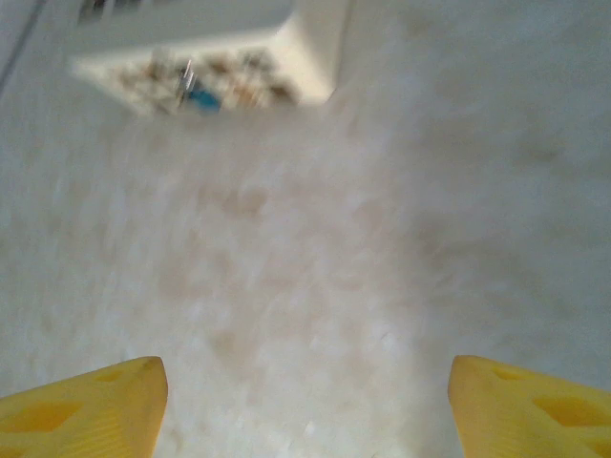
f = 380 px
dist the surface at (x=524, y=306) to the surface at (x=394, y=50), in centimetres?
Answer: About 21.1 centimetres.
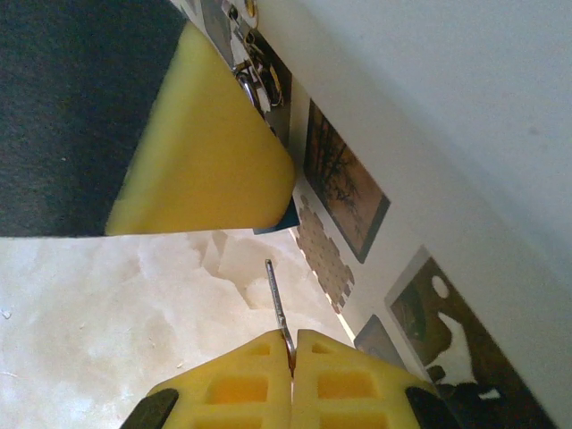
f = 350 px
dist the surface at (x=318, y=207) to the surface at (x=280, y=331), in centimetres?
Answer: About 3.3 centimetres.
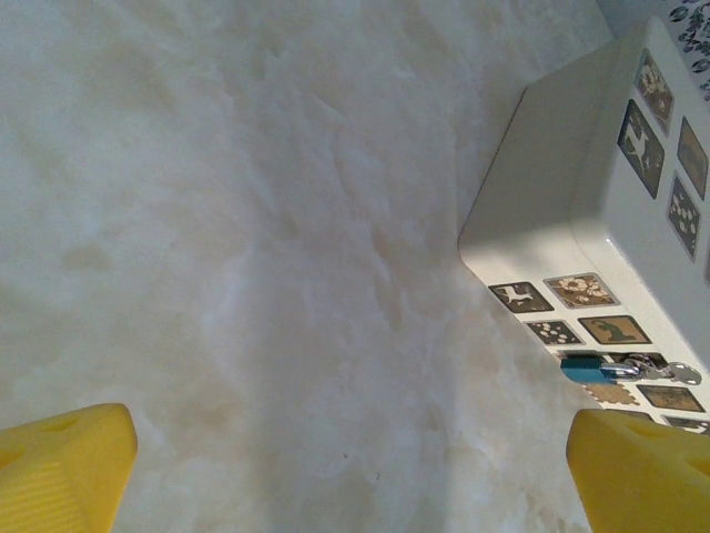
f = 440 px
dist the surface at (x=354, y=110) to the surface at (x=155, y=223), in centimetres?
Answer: About 11.8 centimetres.
